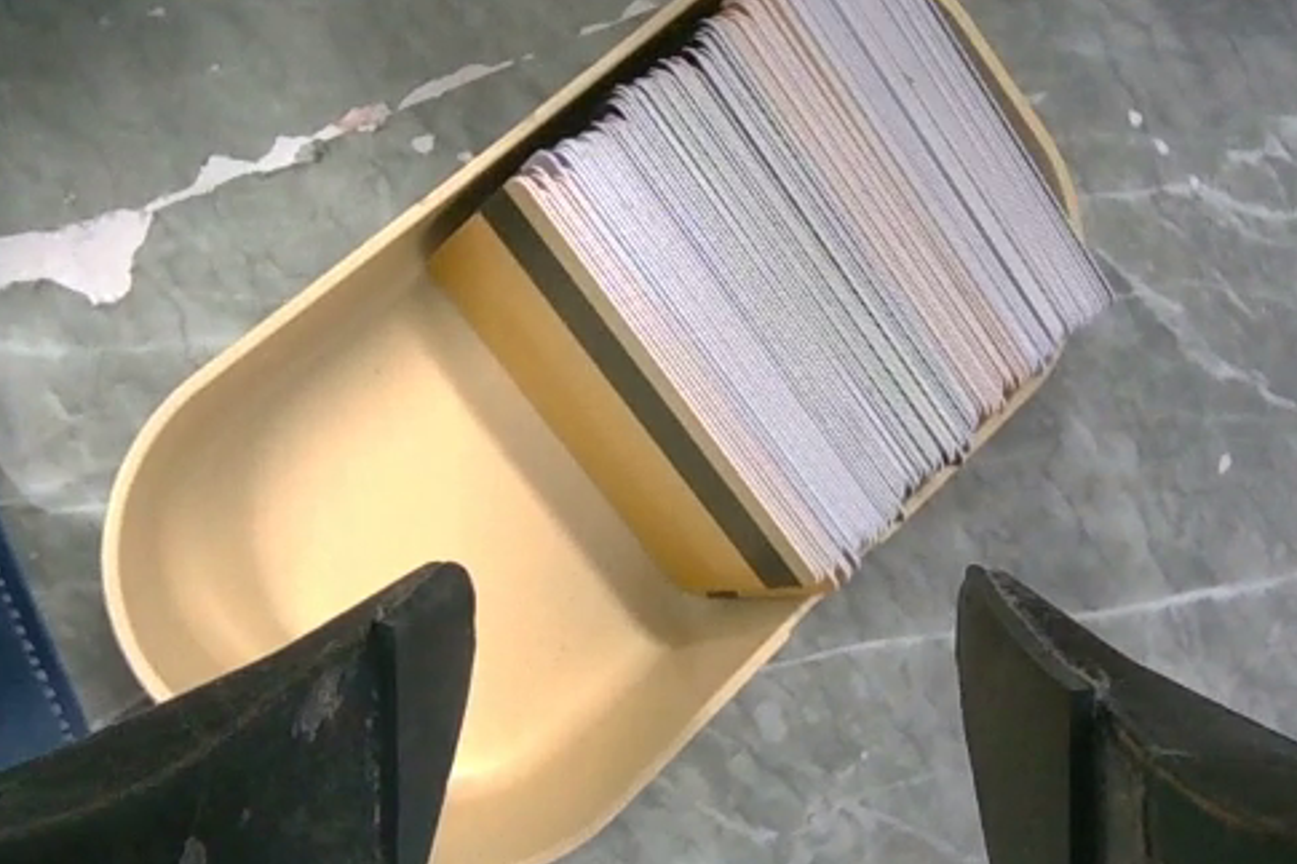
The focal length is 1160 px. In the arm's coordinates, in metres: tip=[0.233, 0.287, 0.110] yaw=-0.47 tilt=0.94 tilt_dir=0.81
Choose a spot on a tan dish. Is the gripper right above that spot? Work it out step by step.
Tan dish: pixel (346, 458)
Going straight down, the gripper lands at: (561, 541)
Offset right in the image ≈ -0.041 m
Offset up in the image ≈ 0.017 m
Image right, in the arm's axes = (cos(yaw), sin(yaw)) = (cos(-0.47), sin(-0.47)) = (0.892, -0.453)
Image up, in the arm's axes = (-sin(yaw), cos(yaw)) = (0.453, 0.892)
Move = offset right × image right + offset up × image up = -0.041 × (0.892, -0.453) + 0.017 × (0.453, 0.892) = (-0.029, 0.034) m
New position = tip + move = (0.233, 0.287) + (-0.029, 0.034) = (0.204, 0.321) m
Length of the move = √((-0.029)² + 0.034²) = 0.045 m
Lined up (within 0.02 m)? 0.045 ≥ 0.02, so no
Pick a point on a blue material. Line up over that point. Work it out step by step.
Blue material: pixel (14, 718)
Going straight down, the gripper lands at: (561, 541)
Offset right in the image ≈ -0.095 m
Offset up in the image ≈ -0.027 m
Image right, in the arm's axes = (cos(yaw), sin(yaw)) = (cos(-0.47), sin(-0.47)) = (0.892, -0.453)
Image up, in the arm's axes = (-sin(yaw), cos(yaw)) = (0.453, 0.892)
Move = offset right × image right + offset up × image up = -0.095 × (0.892, -0.453) + (-0.027) × (0.453, 0.892) = (-0.097, 0.019) m
New position = tip + move = (0.233, 0.287) + (-0.097, 0.019) = (0.136, 0.306) m
Length of the move = √((-0.097)² + 0.019²) = 0.099 m
Lined up before the move (within 0.02 m)? 0.099 ≥ 0.02, so no
